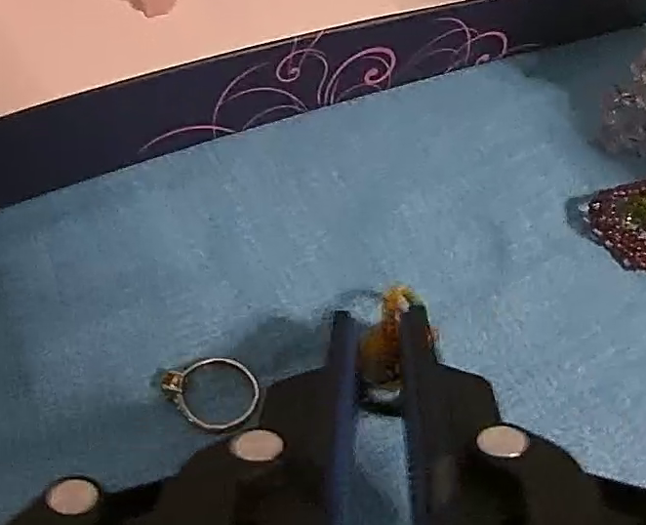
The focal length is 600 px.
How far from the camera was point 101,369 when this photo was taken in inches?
5.31

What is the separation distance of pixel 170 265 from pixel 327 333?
1.73 inches

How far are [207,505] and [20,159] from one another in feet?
0.380

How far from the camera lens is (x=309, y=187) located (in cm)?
16.9

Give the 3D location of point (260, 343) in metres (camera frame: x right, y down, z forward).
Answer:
(-0.015, 0.019, 0.142)

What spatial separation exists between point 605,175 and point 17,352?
18.0cm

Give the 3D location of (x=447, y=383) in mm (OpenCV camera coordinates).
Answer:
(20, 20, 97)

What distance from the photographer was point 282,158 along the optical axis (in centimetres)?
17.5

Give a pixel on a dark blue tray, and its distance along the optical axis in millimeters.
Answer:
(291, 102), 178 millimeters

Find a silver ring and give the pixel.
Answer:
[218,392]

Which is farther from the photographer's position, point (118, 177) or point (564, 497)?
point (118, 177)

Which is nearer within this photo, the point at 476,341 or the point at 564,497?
the point at 564,497

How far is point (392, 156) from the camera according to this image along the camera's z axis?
177 millimetres

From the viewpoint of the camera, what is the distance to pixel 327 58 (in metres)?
0.169

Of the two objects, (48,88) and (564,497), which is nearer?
(564,497)

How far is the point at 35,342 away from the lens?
0.137 meters

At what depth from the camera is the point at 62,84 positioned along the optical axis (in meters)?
0.186

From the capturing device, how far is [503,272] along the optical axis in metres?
0.156

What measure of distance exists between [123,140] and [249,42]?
6.9cm
